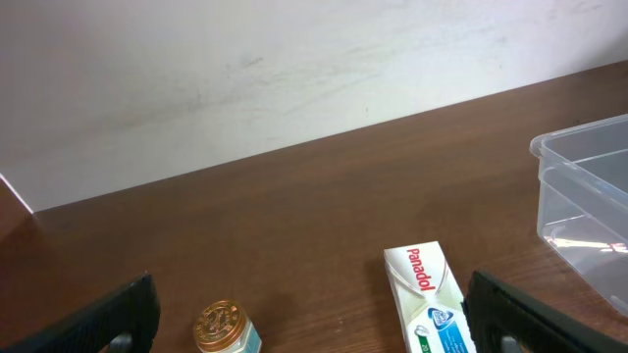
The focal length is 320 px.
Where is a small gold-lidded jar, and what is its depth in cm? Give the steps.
Location: (226, 333)
Edge pixels: (194, 326), (252, 326)
Size in pixels = 252 - 194 = 58 px
Actual size ~ 4.4 cm
Depth = focal length * actual size / size in pixels = 320 * 4.4 / 58 = 24.3 cm
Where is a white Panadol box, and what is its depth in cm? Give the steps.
Location: (426, 290)
Edge pixels: (398, 309), (460, 293)
Size in pixels = sqrt((460 - 398)**2 + (309 - 293)**2) = 64 px
Actual size ~ 4.9 cm
Depth = focal length * actual size / size in pixels = 320 * 4.9 / 64 = 24.5 cm
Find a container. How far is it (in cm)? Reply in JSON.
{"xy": [581, 152], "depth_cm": 27.7}
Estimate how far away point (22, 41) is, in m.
0.52
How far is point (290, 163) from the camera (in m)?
0.57
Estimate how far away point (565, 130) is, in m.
0.27
